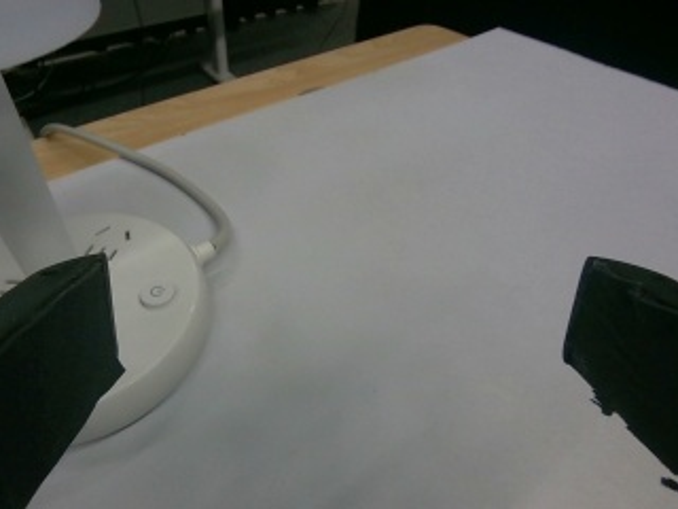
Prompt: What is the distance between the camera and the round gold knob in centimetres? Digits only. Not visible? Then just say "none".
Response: none

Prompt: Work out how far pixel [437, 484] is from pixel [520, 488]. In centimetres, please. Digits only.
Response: 3.2

